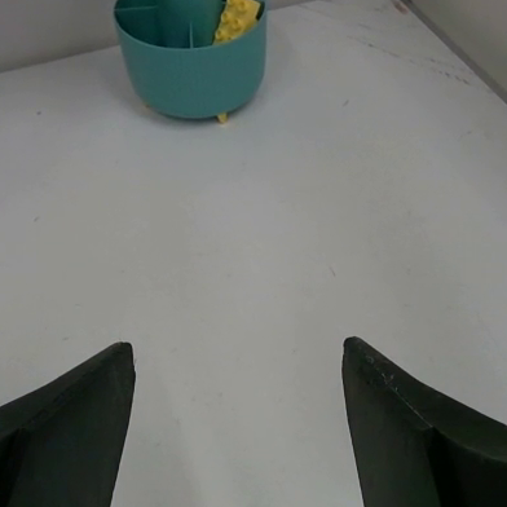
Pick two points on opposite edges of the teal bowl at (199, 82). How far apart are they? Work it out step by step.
Real size: about 13.7 cm
Edges: (125, 58), (266, 38)
Apparent size = sqrt((266 - 125)^2 + (58 - 38)^2) = 142 px
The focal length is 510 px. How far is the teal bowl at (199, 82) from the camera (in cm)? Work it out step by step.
Distance from the camera = focal length * real size / apparent size = 510 * 13.7 / 142 = 49.2 cm
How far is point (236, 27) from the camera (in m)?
0.470
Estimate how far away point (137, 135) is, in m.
0.531
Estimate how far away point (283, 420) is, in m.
0.366
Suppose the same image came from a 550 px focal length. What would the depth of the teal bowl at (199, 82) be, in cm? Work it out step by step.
Distance from the camera = focal length * real size / apparent size = 550 * 13.7 / 142 = 53.1 cm
